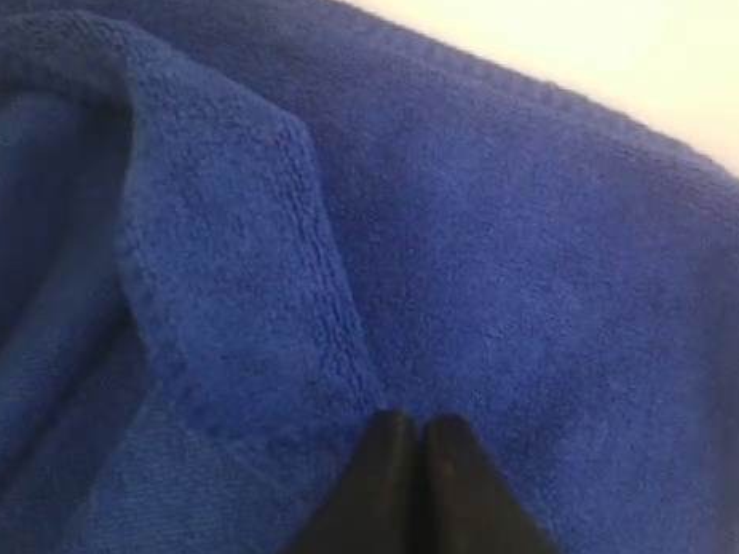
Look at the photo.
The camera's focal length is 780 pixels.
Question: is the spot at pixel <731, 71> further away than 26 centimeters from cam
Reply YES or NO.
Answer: NO.

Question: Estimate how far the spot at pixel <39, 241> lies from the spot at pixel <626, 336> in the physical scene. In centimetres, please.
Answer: Approximately 13 centimeters.

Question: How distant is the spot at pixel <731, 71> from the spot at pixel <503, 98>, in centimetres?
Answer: Approximately 5 centimeters.

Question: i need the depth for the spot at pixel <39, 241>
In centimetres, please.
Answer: Approximately 18 centimeters.

